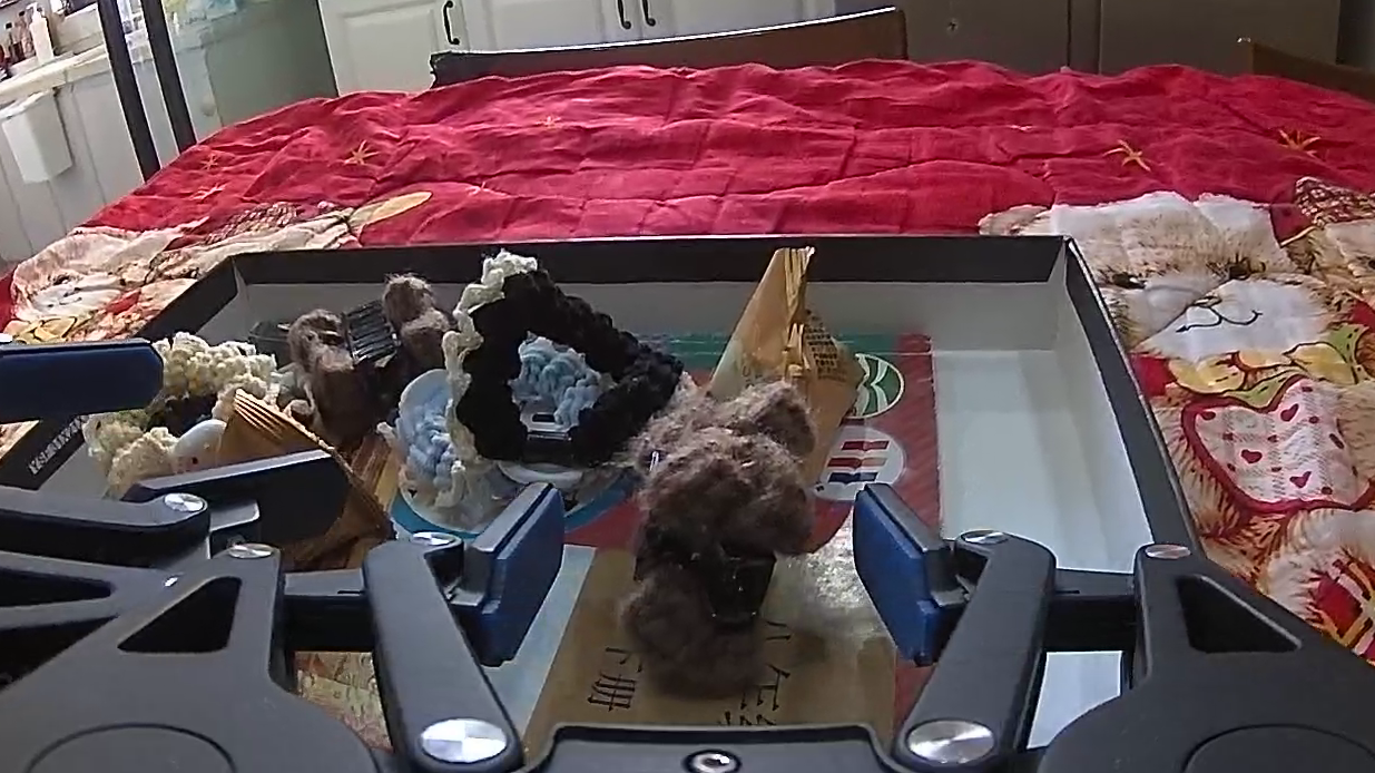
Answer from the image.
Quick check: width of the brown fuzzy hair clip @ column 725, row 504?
1.2 inches

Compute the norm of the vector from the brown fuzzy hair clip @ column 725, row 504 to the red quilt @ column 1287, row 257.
11.2 inches

